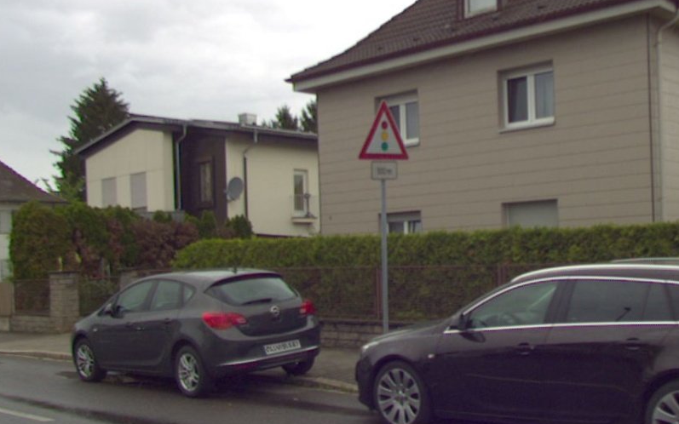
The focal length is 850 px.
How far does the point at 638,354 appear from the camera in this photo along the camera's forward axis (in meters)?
6.12

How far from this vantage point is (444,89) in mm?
19831

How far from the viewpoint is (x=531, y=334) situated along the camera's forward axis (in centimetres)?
669

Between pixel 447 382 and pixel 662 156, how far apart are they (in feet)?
34.7

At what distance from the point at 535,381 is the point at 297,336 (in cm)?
434

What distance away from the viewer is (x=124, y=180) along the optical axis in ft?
123

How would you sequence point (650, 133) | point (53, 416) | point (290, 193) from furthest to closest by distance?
point (290, 193) → point (53, 416) → point (650, 133)

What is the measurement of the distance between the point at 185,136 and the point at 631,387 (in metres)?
30.9

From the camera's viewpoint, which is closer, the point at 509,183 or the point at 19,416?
the point at 509,183

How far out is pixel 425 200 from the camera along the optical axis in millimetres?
20166

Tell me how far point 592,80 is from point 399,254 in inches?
250

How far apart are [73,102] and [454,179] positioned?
66.2m

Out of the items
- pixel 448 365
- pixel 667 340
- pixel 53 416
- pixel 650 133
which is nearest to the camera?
pixel 667 340

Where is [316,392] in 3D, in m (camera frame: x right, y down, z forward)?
(-0.26, 2.14, 10.33)

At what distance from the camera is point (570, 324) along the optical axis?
6534mm

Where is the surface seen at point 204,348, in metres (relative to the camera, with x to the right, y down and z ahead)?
(-1.56, 1.56, 10.05)

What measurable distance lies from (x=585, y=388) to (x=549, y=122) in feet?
40.4

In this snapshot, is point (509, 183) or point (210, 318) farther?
point (509, 183)

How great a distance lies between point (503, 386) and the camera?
22.9ft

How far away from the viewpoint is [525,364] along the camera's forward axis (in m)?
6.83

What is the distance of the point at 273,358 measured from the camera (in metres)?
10.1

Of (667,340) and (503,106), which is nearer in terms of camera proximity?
(667,340)

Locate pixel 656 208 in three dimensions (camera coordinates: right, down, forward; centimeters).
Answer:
(615, -8, 1600)
